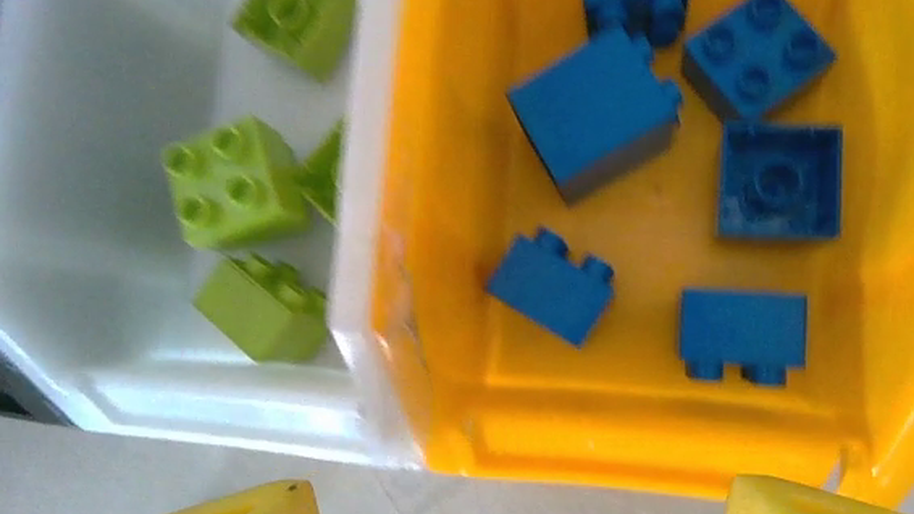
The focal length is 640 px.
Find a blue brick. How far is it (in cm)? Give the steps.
Position in the image: (598, 115)
Edge pixels: (534, 150), (657, 77)
Span in the image = √((657 − 534)² + (150 − 77)²) = 143 px
Physical span ≈ 3.9 cm
Depth = focal length × physical span ÷ span in the image = 640 × 3.9 ÷ 143 = 17.5 cm
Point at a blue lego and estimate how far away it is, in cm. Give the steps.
Position in the image: (763, 52)
Edge pixels: (725, 15), (785, 102)
Span in the image = √((785 − 725)² + (102 − 15)²) = 106 px
Physical span ≈ 3.1 cm
Depth = focal length × physical span ÷ span in the image = 640 × 3.1 ÷ 106 = 18.7 cm
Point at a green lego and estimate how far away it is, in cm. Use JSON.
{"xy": [296, 12], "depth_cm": 22.2}
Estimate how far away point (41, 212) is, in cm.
18.0
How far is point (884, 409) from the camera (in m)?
0.136
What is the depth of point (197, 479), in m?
0.231
